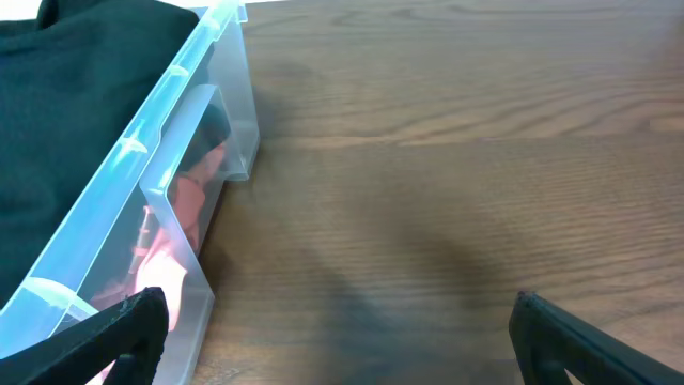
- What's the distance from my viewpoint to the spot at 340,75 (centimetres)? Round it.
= 39
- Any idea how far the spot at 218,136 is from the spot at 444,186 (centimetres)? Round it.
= 18
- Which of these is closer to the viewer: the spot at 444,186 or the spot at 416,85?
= spot at 444,186
